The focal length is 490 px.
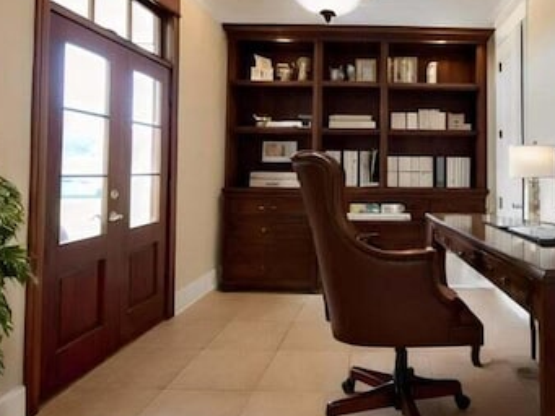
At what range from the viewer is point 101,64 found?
9.36ft

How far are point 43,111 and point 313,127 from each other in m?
2.45

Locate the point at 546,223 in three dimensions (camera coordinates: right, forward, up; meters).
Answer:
(1.53, 2.58, -0.10)

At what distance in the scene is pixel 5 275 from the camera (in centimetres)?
187

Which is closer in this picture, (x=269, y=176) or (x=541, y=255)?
(x=541, y=255)

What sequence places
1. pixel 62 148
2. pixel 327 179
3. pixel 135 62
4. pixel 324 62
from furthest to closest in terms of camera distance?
pixel 324 62 > pixel 135 62 > pixel 62 148 > pixel 327 179

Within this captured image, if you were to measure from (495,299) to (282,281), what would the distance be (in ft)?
6.08

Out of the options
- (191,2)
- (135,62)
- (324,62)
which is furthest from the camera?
(324,62)

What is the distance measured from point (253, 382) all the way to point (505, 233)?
1.48 m

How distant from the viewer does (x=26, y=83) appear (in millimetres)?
2298

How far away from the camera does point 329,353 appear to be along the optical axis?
9.75ft

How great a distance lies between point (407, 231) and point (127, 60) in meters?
2.59

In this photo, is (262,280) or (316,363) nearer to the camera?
(316,363)

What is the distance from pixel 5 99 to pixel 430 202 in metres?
3.23

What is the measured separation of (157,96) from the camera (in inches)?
139

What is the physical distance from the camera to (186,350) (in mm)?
3177

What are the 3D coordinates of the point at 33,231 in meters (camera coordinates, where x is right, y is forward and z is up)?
(-1.03, 2.37, -0.09)

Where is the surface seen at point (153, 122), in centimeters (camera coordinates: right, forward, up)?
(-83, 354, 61)

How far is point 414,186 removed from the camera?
14.2 ft

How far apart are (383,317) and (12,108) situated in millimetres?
1753

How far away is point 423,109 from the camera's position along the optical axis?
4483 mm

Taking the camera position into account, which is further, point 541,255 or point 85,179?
point 85,179

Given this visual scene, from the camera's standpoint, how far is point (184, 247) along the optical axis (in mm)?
4037
